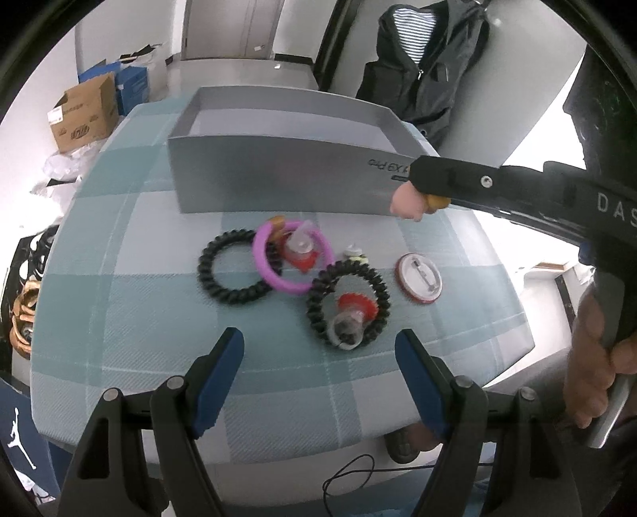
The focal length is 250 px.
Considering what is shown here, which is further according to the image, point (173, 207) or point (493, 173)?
point (173, 207)

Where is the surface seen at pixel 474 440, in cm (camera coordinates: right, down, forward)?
(4.1, 4.4, 4.3)

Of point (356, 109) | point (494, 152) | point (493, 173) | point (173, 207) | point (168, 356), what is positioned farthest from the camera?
point (494, 152)

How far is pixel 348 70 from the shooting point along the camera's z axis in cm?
84.5

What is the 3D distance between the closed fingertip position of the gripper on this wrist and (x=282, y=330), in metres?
0.02

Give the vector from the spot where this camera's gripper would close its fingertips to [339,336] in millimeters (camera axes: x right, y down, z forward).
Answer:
(12, 0, -3)

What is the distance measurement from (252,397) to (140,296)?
87 millimetres

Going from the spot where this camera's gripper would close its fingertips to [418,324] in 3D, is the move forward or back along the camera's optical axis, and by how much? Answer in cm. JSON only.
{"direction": "forward", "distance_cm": 2.6}

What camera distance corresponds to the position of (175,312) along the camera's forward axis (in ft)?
0.39

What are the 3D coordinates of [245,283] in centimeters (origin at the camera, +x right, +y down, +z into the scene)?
(-4.3, 0.7, 14.0)

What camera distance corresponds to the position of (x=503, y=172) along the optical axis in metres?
0.07

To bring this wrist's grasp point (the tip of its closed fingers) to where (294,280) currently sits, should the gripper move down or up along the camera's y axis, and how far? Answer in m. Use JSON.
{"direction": "up", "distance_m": 0.029}

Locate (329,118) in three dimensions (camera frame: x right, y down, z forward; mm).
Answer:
(11, -146, 201)

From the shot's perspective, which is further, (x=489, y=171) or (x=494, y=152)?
(x=494, y=152)

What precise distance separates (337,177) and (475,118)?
40.5cm

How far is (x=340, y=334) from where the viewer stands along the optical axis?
129 millimetres

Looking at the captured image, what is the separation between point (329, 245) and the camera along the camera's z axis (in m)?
0.16

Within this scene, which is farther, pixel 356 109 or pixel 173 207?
pixel 356 109

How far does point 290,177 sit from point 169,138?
0.08 m

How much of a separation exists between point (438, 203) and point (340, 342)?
3.40 inches

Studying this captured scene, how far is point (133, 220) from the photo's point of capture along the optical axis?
0.452ft

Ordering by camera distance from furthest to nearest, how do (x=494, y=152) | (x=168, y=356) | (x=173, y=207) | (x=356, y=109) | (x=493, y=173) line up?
(x=494, y=152) → (x=356, y=109) → (x=173, y=207) → (x=168, y=356) → (x=493, y=173)

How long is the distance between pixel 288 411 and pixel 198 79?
186.3 centimetres

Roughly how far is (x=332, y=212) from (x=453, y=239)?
0.12m

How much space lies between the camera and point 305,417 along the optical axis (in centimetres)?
11.1

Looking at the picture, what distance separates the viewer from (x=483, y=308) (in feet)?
0.59

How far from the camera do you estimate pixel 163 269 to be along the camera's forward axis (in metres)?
0.13
